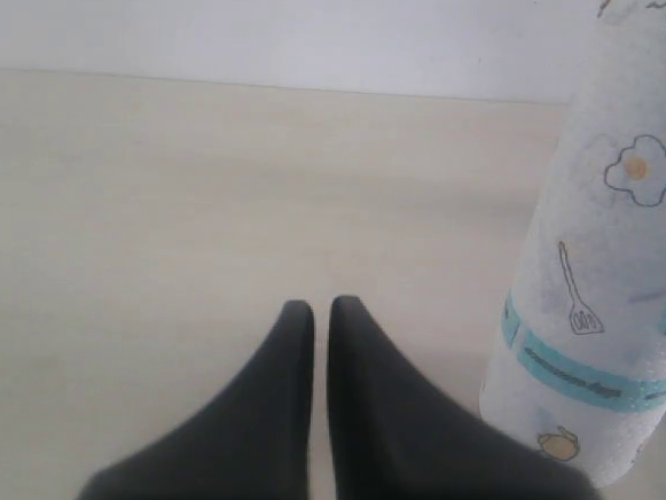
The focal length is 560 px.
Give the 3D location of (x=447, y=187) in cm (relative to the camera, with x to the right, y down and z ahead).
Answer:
(10.3, -5.6, 50.6)

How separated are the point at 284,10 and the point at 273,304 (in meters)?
0.38

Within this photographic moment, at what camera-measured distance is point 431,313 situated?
0.38 meters

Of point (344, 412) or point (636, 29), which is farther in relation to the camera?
point (636, 29)

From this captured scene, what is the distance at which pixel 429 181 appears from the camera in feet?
1.68

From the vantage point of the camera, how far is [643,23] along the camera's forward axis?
177mm

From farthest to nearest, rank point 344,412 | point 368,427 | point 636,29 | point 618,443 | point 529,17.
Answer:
point 529,17
point 618,443
point 636,29
point 344,412
point 368,427

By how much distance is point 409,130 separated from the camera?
1.947ft

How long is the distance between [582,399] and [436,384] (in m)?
0.10

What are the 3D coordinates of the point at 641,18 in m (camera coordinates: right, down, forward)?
(0.097, -0.073, 0.177)

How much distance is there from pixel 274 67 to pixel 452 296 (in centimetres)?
38.6

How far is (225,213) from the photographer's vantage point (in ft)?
1.50

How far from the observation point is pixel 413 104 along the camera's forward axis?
645 mm

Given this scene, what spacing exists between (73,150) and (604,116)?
474 mm

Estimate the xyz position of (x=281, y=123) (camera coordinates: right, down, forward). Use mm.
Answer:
(-55, -135, 592)

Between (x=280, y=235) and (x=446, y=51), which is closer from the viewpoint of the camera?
(x=280, y=235)

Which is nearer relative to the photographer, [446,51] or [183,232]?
[183,232]

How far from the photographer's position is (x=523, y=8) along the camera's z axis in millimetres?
594

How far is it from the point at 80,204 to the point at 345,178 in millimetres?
225

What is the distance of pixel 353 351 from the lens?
0.09m

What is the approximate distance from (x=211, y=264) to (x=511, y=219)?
24.6cm

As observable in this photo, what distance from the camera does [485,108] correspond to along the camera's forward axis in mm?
645

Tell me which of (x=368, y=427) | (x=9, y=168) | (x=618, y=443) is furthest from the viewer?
(x=9, y=168)
